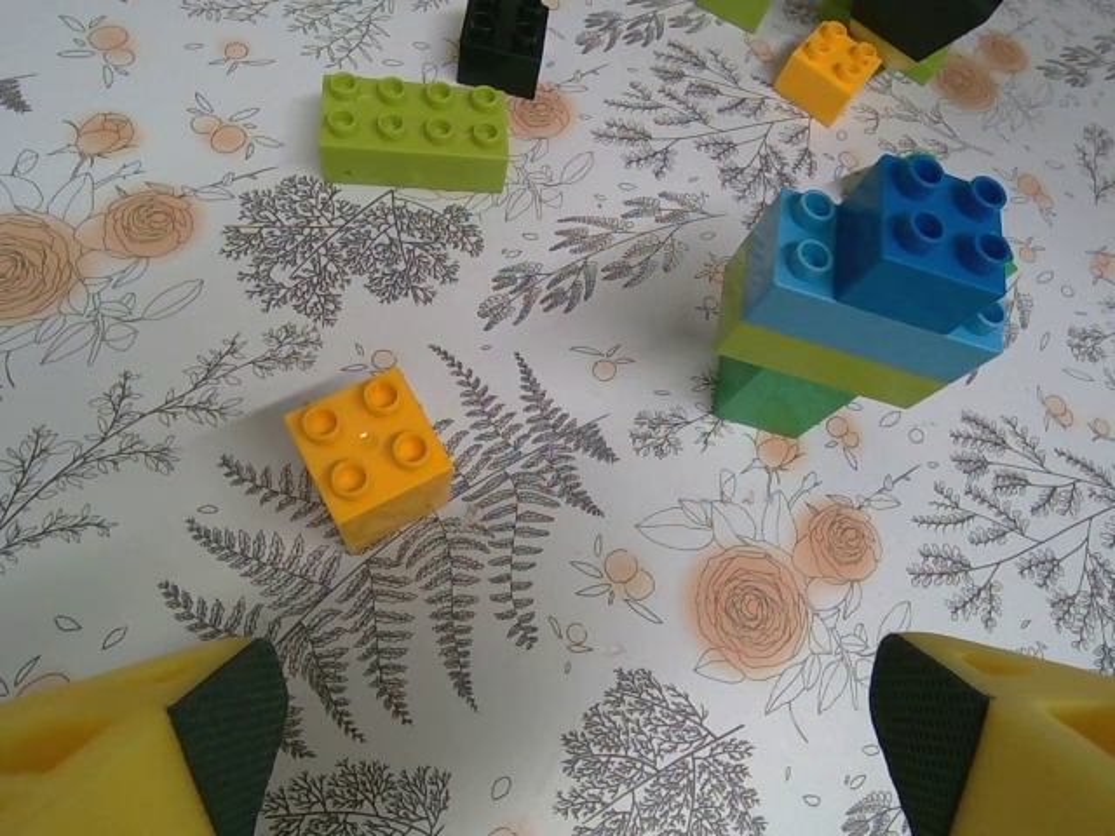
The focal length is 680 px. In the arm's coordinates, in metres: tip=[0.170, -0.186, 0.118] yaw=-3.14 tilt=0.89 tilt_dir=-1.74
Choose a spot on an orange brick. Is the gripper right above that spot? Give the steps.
Orange brick: pixel (377, 460)
Going straight down, the gripper lands at: (495, 694)
Gap right in the image ≈ -0.035 m
Gap up in the image ≈ 0.053 m
Image right, in the arm's axes = (cos(yaw), sin(yaw)) = (cos(-3.14), sin(-3.14)) = (-1.000, -0.002)
Image up, in the arm's axes = (-sin(yaw), cos(yaw)) = (0.002, -1.000)
Move = gap right * image right + gap up * image up = -0.035 * (-1.000, -0.002) + 0.053 * (0.002, -1.000) = (0.035, -0.053) m
New position = tip + move = (0.170, -0.186) + (0.035, -0.053) = (0.205, -0.239) m
Distance to move = sqrt(0.035^2 + (-0.053)^2) = 0.064 m
Lined up (within 0.02 m)? 0.064 >= 0.02, so no
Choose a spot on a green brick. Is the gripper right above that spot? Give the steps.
Green brick: pixel (392, 131)
Going straight down, the gripper lands at: (495, 694)
Gap right in the image ≈ -0.044 m
Gap up in the image ≈ 0.175 m
Image right, in the arm's axes = (cos(yaw), sin(yaw)) = (cos(-3.14), sin(-3.14)) = (-1.000, -0.002)
Image up, in the arm's axes = (-sin(yaw), cos(yaw)) = (0.002, -1.000)
Move = gap right * image right + gap up * image up = -0.044 * (-1.000, -0.002) + 0.175 * (0.002, -1.000) = (0.044, -0.175) m
New position = tip + move = (0.170, -0.186) + (0.044, -0.175) = (0.214, -0.361) m
Distance to move = sqrt(0.044^2 + (-0.175)^2) = 0.180 m
Lined up (within 0.02 m)? 0.180 >= 0.02, so no
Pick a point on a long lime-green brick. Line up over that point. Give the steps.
Long lime-green brick: pixel (741, 340)
Going straight down, the gripper lands at: (495, 694)
Gap right in the image ≈ 0.059 m
Gap up in the image ≈ 0.090 m
Image right, in the arm's axes = (cos(yaw), sin(yaw)) = (cos(-3.14), sin(-3.14)) = (-1.000, -0.002)
Image up, in the arm's axes = (-sin(yaw), cos(yaw)) = (0.002, -1.000)
Move = gap right * image right + gap up * image up = 0.059 * (-1.000, -0.002) + 0.090 * (0.002, -1.000) = (-0.059, -0.090) m
New position = tip + move = (0.170, -0.186) + (-0.059, -0.090) = (0.111, -0.276) m
Distance to move = sqrt((-0.059)^2 + (-0.090)^2) = 0.108 m
Lined up to begin with (within 0.02 m)? 0.108 >= 0.02, so no
